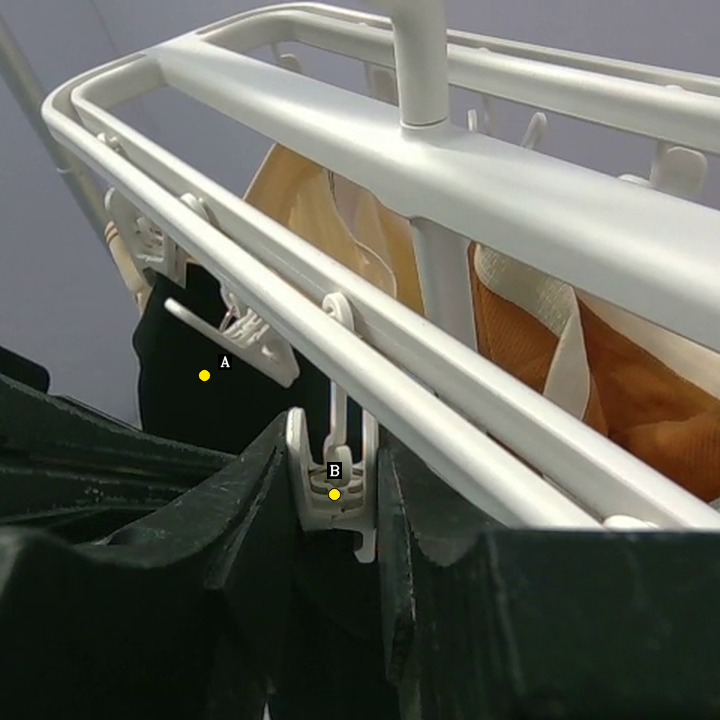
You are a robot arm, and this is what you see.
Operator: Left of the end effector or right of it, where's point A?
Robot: left
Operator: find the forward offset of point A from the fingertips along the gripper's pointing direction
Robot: 6.2 centimeters
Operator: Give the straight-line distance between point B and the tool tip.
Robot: 1.9 centimeters
